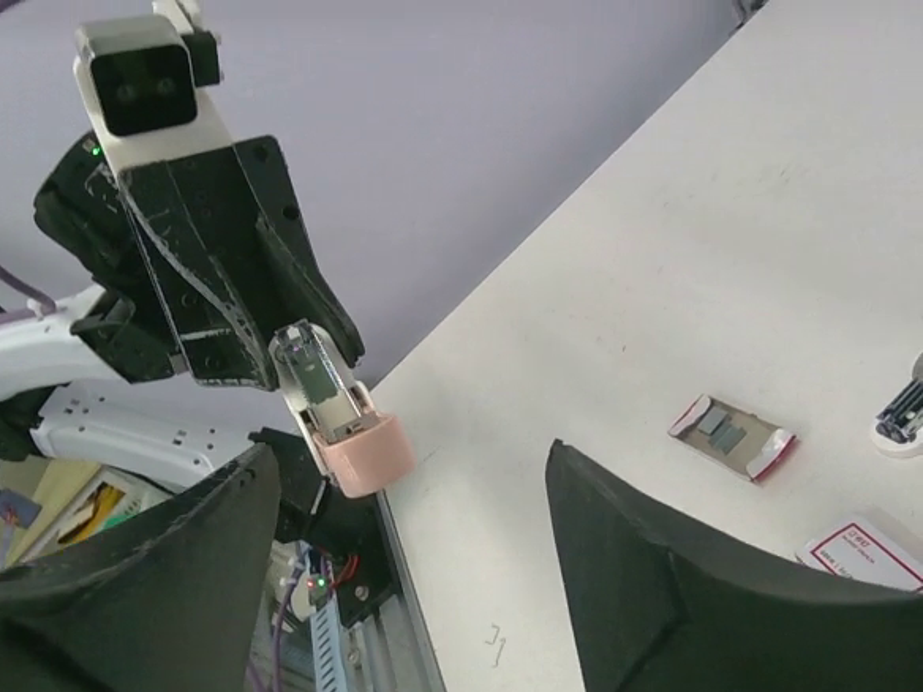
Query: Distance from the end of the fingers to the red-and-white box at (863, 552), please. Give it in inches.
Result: About 10.9 inches
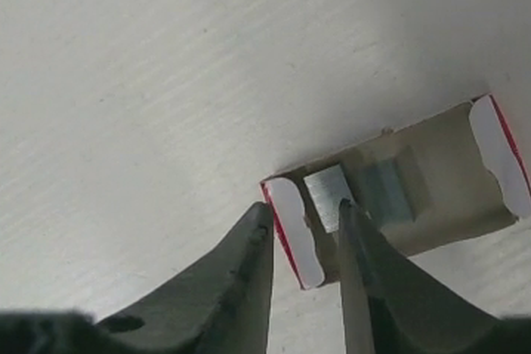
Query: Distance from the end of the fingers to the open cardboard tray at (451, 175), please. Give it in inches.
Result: About 2.1 inches
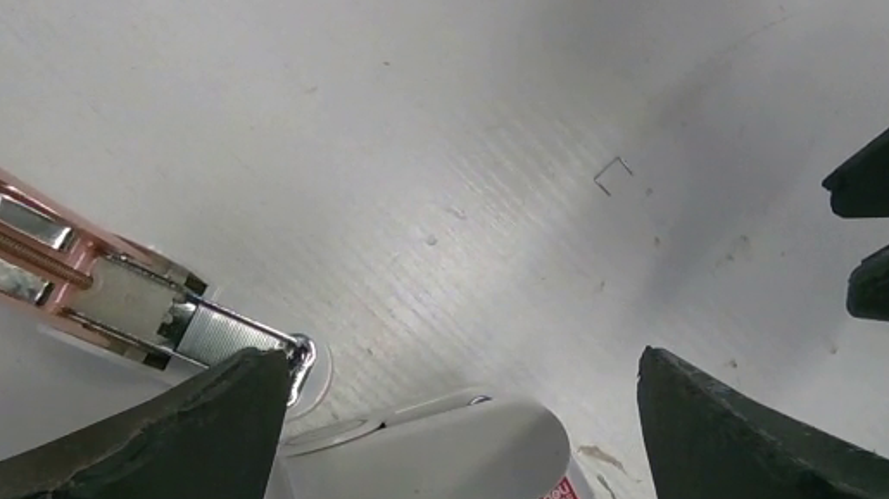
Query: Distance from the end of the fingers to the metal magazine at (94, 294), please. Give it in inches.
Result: About 3.2 inches
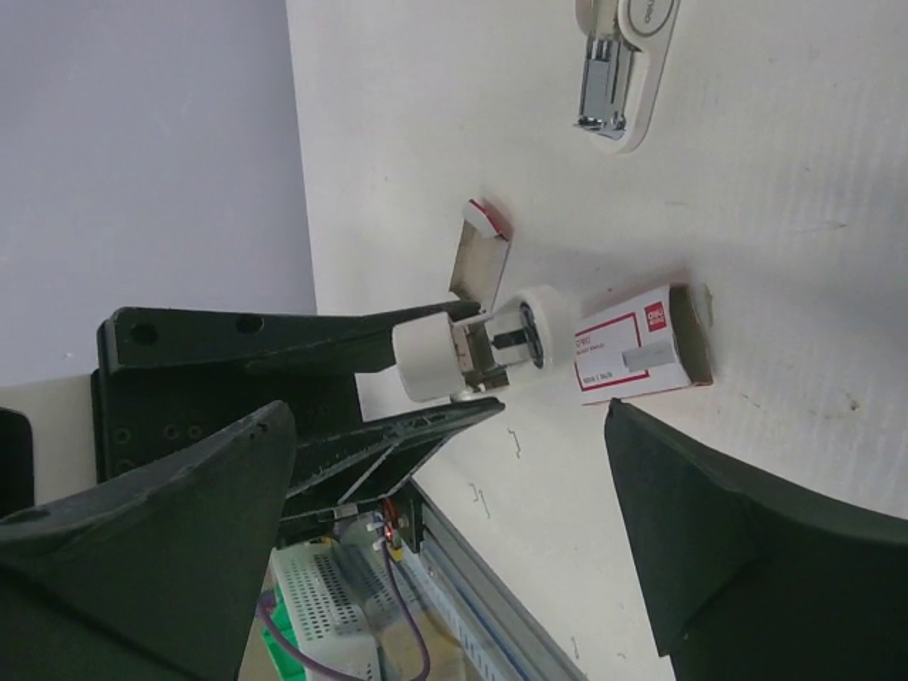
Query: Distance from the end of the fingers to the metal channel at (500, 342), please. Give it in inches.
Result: About 1.0 inches
